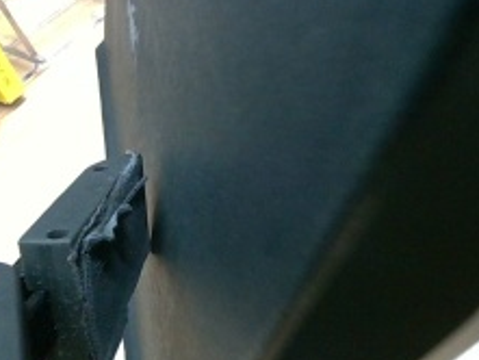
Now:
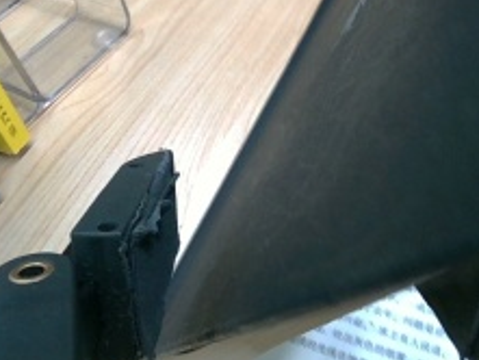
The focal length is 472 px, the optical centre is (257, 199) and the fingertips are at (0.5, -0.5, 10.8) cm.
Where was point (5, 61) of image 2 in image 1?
[11, 31]
